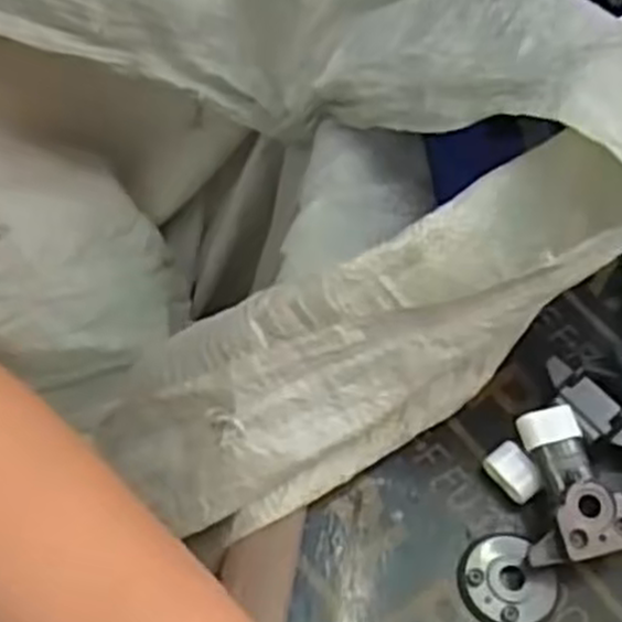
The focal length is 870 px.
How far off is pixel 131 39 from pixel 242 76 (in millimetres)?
79

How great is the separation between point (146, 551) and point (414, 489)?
14.4 centimetres

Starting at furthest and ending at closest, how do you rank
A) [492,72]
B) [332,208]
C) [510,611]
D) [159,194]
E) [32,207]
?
[159,194]
[32,207]
[332,208]
[492,72]
[510,611]

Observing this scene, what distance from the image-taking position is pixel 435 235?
371 millimetres

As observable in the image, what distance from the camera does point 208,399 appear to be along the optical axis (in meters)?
0.374

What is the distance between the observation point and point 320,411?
1.227 feet

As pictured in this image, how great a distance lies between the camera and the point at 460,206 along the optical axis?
377 mm

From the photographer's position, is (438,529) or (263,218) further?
(263,218)

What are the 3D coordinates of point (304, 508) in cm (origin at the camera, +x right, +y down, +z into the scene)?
(-0.3, 8.7, 38.0)

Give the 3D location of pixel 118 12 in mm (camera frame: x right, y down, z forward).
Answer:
(-127, -196, 579)

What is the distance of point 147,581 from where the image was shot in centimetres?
29.1

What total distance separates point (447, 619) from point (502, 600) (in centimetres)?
2.5

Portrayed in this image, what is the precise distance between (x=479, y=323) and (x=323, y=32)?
24.9 centimetres

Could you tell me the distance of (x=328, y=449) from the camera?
0.376 metres

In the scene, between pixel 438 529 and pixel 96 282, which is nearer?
pixel 438 529

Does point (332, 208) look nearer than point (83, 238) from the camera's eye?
Yes

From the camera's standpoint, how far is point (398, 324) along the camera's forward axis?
36.0 cm

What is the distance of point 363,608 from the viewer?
1.205 ft

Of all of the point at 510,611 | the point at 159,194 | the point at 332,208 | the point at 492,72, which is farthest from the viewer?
the point at 159,194

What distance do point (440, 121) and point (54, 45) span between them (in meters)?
0.296

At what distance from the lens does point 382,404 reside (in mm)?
376

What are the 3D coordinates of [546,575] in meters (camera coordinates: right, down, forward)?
(0.102, 0.115, 0.378)

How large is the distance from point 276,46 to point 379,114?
12.6 cm
